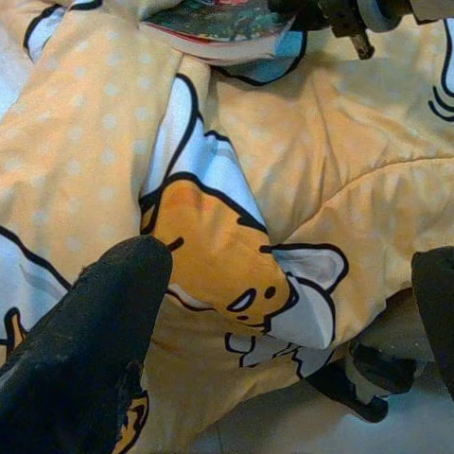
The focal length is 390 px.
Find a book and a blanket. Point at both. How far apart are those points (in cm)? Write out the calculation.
Book: at (222, 32), depth ~ 34.2 cm
Blanket: at (294, 175), depth ~ 33.2 cm
Offset in the image plane ~ 14.2 cm
Depth offset = 34.2 - 33.2 = 1.0 cm
Total distance = sqrt(offset in the image plane**2 + depth offset**2) = sqrt(14.2**2 + 1.0**2) = 14.2 cm
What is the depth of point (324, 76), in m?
0.381
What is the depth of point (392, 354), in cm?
55.8
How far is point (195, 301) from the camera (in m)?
0.322
